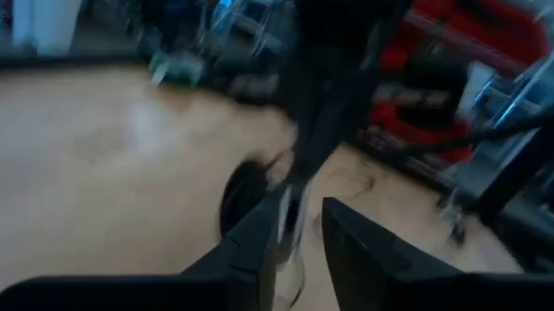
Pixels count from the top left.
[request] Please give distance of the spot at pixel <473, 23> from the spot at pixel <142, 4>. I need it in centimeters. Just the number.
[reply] 329.4
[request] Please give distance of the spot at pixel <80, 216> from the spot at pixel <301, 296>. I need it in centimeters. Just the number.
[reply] 17.3
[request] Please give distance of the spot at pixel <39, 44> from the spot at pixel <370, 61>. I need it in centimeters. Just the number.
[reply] 288.4
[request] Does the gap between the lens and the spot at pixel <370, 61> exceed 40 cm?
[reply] no
